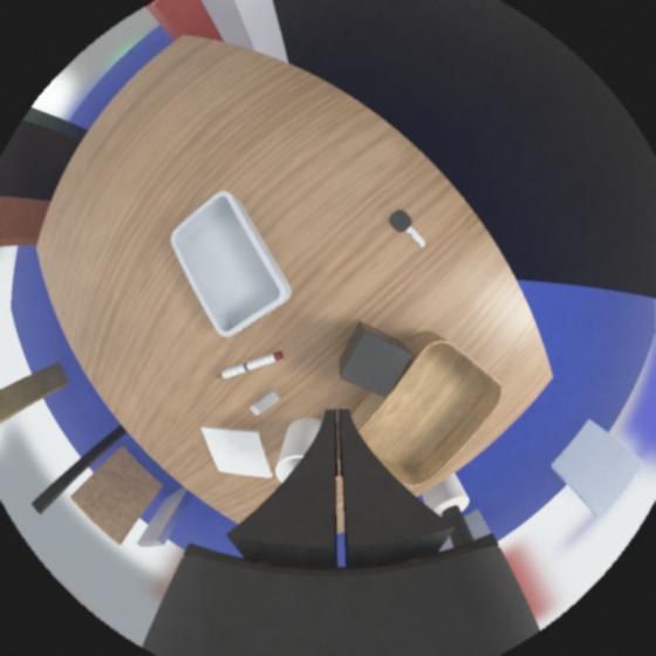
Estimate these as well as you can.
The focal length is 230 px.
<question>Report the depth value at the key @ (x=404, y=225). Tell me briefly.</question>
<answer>Around 23.8 cm.</answer>
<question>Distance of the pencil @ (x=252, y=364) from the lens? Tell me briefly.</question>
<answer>Close to 27.1 cm.</answer>
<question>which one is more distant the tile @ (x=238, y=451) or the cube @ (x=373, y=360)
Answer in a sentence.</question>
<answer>The tile is more distant.</answer>
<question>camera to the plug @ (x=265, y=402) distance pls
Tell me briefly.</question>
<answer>Around 28.3 cm.</answer>
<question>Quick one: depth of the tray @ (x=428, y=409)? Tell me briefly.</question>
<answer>28.6 cm from the camera.</answer>
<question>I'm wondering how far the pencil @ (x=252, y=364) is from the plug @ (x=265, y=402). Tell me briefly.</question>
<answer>5.5 cm or so.</answer>
